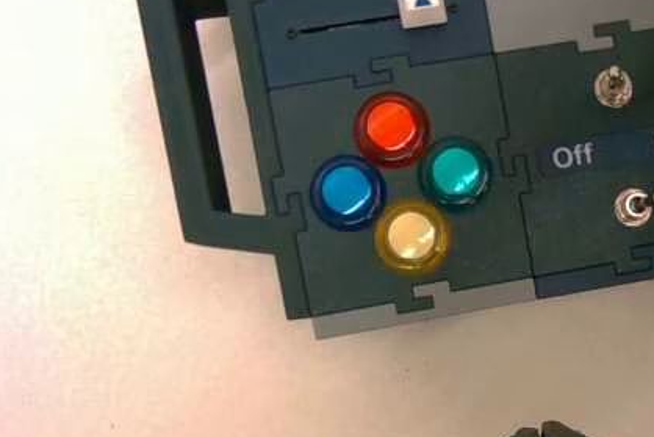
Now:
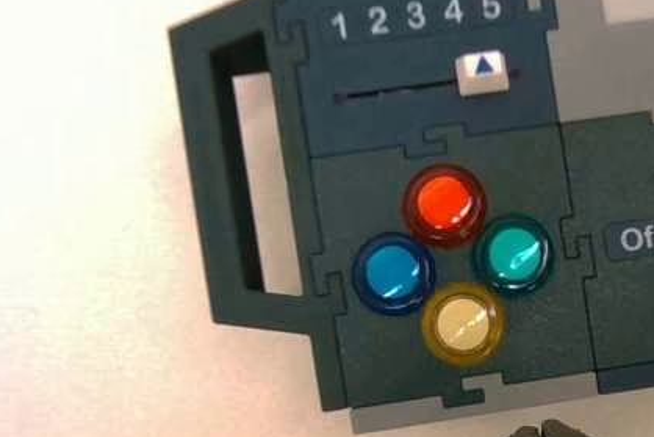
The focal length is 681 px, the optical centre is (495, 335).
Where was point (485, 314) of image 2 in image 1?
[432, 227]
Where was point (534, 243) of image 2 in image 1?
[474, 162]
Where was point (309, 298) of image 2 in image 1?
[271, 217]
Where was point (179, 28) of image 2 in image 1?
out of view
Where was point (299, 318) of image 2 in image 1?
[263, 236]
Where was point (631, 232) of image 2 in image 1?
[562, 151]
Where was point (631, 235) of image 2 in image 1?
[562, 154]
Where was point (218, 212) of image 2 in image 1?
[185, 140]
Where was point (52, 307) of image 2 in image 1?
[34, 246]
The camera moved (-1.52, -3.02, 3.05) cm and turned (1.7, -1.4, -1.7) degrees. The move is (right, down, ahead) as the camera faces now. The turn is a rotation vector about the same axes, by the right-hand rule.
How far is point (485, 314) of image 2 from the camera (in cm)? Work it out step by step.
Same point in image 1: (432, 227)
Lens distortion: small
With the camera's turn undone = (432, 227) rotated by (-1.7, 1.4, 1.7) degrees = (452, 246)
Shift in y = 246 - 314 = -68 px
Pixels from centre = 246 - 335 = -89 px
Depth = (focal length * move down - pixels from centre * move ahead) / shift = (681 * (-3.02) - (-89) * 3.05) / (-68) = (-2056.62 - (-271.45)) / (-68) = -1785.17 / (-68) = 26.3 cm
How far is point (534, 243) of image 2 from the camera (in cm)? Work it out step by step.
Same point in image 1: (474, 162)
Lens distortion: small
With the camera's turn undone = (474, 162) rotated by (-1.7, 1.4, 1.7) degrees = (496, 183)
Shift in y = 183 - 243 = -60 px
Pixels from centre = 183 - 335 = -152 px
Depth = (focal length * move down - pixels from centre * move ahead) / shift = (681 * (-3.02) - (-152) * 3.05) / (-60) = (-2056.62 - (-463.6)) / (-60) = -1593.02 / (-60) = 26.6 cm
